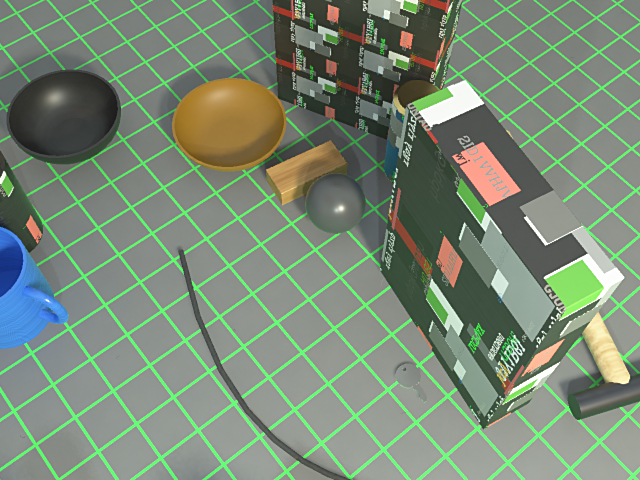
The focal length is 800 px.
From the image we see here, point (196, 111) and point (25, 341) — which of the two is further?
point (196, 111)

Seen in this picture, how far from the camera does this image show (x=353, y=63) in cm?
87.2

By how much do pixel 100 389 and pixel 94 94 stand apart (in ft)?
1.19

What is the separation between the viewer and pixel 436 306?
75.8 cm

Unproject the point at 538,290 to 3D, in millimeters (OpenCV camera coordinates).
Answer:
(153, 35, 555)

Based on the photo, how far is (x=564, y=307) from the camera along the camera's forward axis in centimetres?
53.9

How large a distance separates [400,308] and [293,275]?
121 mm

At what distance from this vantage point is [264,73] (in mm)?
1008

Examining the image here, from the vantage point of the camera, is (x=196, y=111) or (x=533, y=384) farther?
(x=196, y=111)

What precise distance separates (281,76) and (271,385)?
0.37m

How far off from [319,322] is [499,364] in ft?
0.74

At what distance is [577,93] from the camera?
997 millimetres

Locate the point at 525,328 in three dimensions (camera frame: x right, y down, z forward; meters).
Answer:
(0.156, 0.067, 0.600)

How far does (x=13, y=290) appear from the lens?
0.76 metres

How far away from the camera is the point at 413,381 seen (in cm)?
80.8

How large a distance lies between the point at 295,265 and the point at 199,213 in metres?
0.13

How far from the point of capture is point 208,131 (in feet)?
3.14

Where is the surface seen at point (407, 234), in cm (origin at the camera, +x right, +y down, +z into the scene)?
(8.2, -0.5, 74.6)

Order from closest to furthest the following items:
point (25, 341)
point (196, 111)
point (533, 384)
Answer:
1. point (533, 384)
2. point (25, 341)
3. point (196, 111)

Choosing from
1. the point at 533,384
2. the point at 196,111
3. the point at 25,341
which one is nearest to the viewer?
the point at 533,384

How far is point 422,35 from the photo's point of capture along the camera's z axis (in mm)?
791

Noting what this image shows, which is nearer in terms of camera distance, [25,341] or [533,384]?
[533,384]

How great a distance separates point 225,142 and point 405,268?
11.44 inches
